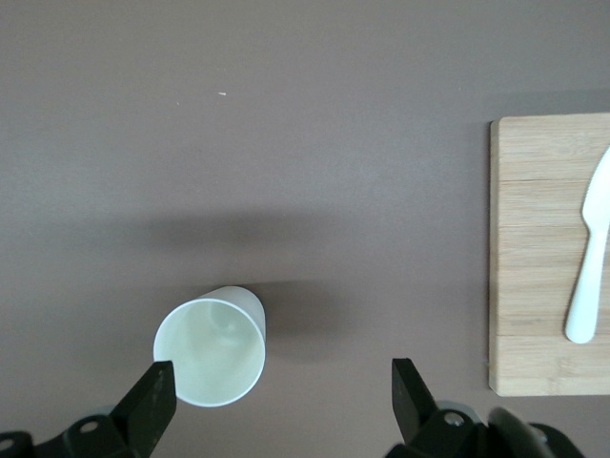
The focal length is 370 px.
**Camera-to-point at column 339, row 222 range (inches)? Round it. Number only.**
13

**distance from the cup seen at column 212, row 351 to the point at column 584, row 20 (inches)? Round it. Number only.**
16

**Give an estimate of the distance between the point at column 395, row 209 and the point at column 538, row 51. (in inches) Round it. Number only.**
7

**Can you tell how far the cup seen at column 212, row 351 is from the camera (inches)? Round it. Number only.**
12

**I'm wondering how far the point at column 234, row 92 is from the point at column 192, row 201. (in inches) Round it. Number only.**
4

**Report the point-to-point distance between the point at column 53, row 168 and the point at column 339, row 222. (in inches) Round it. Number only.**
10

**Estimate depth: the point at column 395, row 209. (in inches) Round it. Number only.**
13

